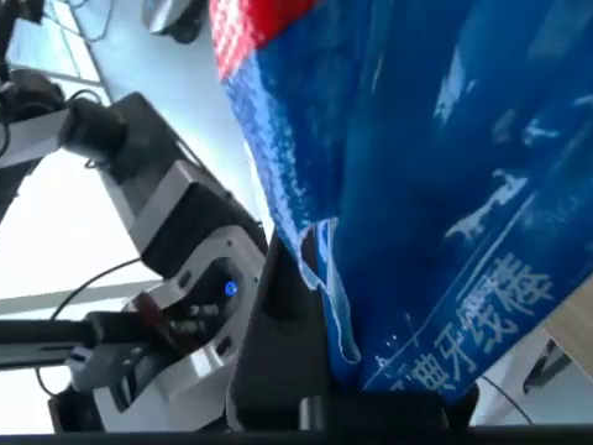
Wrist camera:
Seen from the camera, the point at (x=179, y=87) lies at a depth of 2.01 m.
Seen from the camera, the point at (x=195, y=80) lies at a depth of 1.91 m.
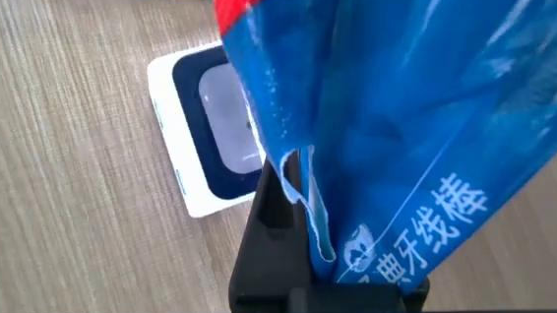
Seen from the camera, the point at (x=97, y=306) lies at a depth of 0.20 m.
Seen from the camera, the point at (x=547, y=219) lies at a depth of 0.30 m.
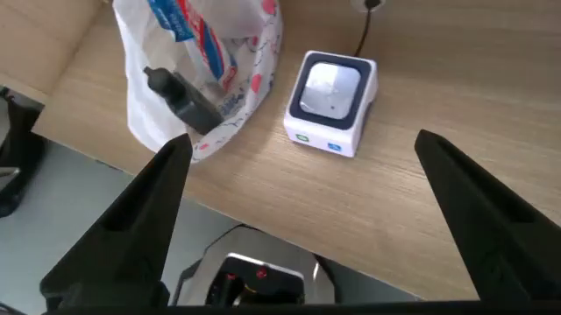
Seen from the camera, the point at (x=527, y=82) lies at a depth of 0.34 m.
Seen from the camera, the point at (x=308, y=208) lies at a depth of 0.36 m.
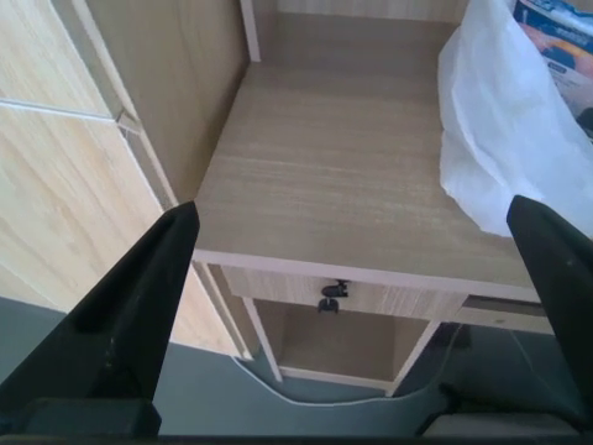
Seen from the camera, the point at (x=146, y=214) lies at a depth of 0.50 m.
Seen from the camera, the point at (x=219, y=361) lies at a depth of 1.04 m.
